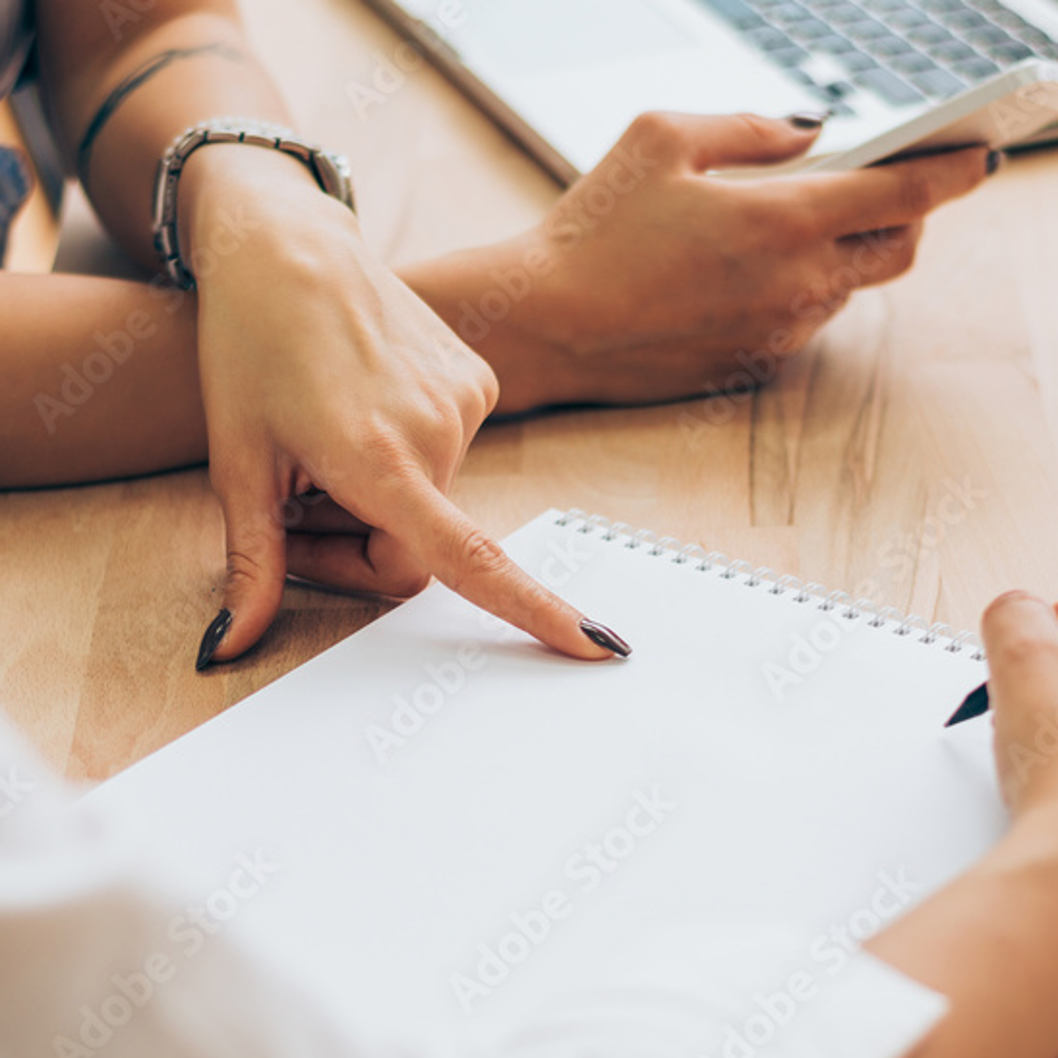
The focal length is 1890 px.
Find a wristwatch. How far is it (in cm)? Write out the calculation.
Location: (235, 134)
Endpoints: (153, 211), (345, 157)
Span in the image = sqrt((345 - 153)^2 + (211 - 157)^2) = 199 px
Actual span ≈ 6.7 cm
Distance from the camera = focal length * actual span / span in the image = 1890 * 6.7 / 199 = 63.6 cm
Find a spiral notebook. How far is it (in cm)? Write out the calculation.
Location: (575, 782)
Endpoints: (88, 805), (985, 728)
Span in the image = sqrt((985 - 88)^2 + (805 - 728)^2) = 900 px
Actual span ≈ 23.1 cm
Distance from the camera = focal length * actual span / span in the image = 1890 * 23.1 / 900 = 48.5 cm
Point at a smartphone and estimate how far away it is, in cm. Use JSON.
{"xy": [960, 120], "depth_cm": 59.9}
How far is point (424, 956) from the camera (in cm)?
44.5
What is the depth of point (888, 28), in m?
0.783
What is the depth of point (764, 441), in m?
0.617
